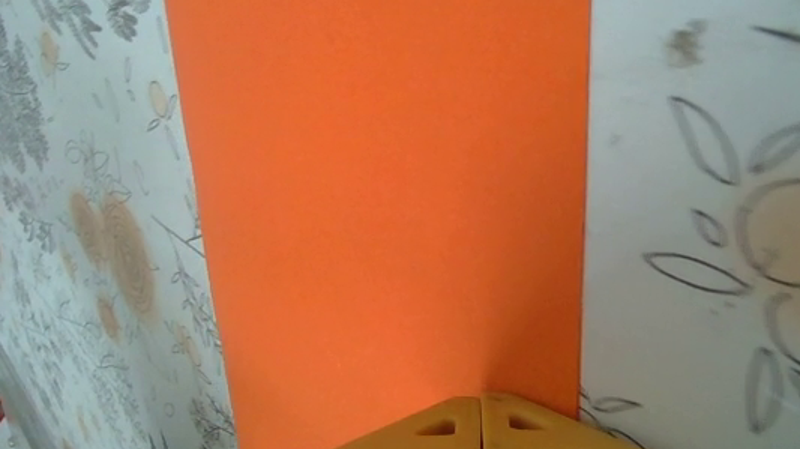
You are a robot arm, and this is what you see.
In the tool frame, the paper seen at (x=375, y=120) is offset from the fingertips by two centimetres to the left, four centimetres up and two centimetres forward.
